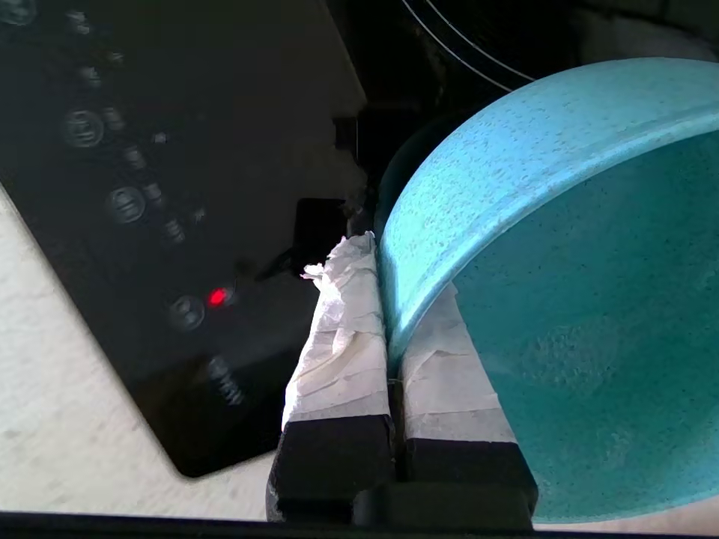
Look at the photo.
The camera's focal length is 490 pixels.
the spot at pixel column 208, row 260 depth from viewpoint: 19 centimeters
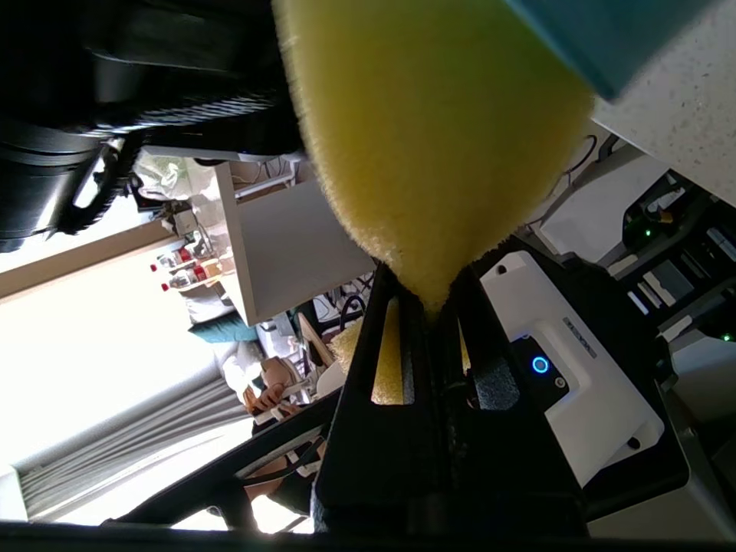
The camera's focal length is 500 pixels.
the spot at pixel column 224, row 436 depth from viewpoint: 417 centimeters
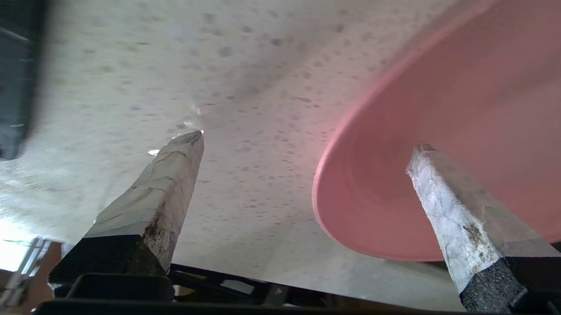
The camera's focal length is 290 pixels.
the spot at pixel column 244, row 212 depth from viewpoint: 20 centimeters
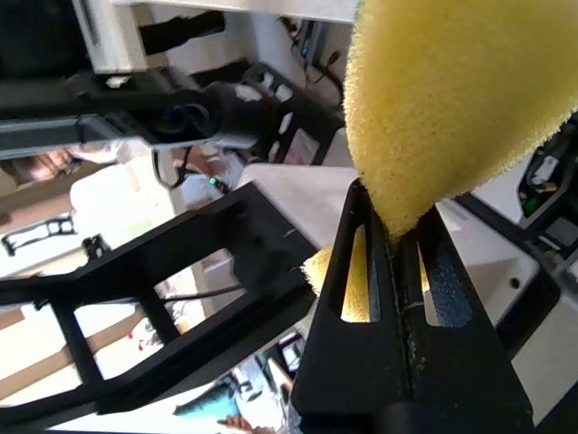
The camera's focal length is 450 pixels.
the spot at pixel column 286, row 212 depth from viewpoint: 29 centimeters
